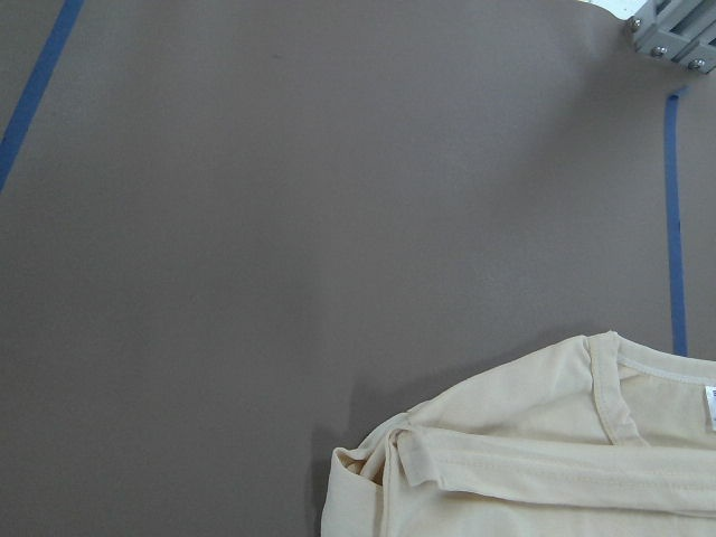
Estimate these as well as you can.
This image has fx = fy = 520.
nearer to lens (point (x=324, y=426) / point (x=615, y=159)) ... point (x=324, y=426)
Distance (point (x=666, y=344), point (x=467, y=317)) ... 130mm
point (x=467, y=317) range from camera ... 296mm
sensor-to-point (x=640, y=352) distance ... 312mm
